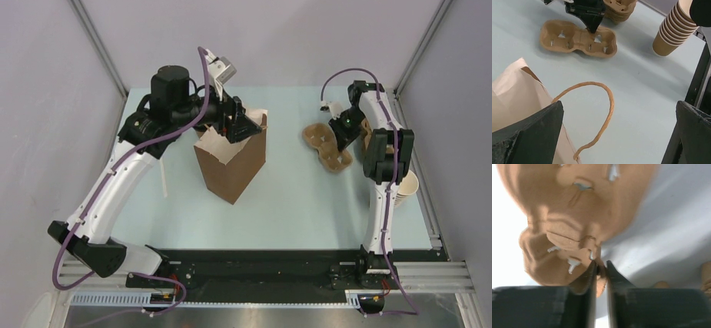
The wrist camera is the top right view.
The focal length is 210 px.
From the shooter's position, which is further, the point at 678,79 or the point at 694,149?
the point at 678,79

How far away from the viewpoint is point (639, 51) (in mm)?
657

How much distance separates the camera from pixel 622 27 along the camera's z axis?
685 millimetres

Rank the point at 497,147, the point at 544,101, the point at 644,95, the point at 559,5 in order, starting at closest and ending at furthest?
the point at 497,147 → the point at 544,101 → the point at 644,95 → the point at 559,5

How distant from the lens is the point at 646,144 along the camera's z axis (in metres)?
0.54

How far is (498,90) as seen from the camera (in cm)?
28.9

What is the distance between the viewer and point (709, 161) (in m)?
0.09

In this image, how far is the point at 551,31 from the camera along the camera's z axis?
2.015 feet

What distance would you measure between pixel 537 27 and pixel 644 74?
0.35m

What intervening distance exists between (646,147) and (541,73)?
34.1 centimetres

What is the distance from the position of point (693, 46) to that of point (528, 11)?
55.9 centimetres

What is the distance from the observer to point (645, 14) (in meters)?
0.73

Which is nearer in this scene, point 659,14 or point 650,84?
point 650,84

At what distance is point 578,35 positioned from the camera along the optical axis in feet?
1.94

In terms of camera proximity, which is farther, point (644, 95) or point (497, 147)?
point (644, 95)

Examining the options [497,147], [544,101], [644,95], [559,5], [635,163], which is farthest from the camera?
[559,5]

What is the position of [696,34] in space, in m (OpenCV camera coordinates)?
(0.373, -0.189, 0.778)

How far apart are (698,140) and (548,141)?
0.277 feet

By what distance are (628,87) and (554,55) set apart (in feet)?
0.75

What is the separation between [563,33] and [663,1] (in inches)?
16.39

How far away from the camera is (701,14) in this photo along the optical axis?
0.36m

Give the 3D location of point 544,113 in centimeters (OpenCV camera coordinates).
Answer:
(-3.2, 1.8, 12.1)

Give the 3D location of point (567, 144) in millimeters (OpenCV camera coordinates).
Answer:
(-42, 77, 258)
